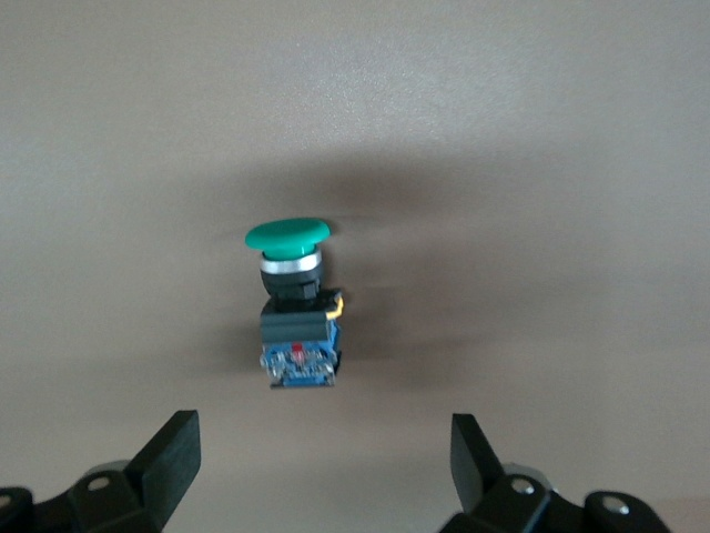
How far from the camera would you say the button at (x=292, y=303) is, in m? 0.205
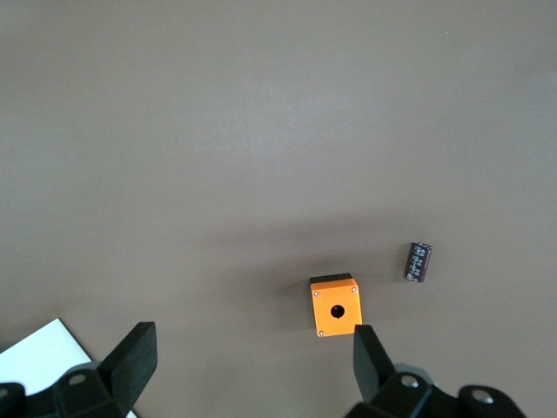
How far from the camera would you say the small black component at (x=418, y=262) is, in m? 0.548
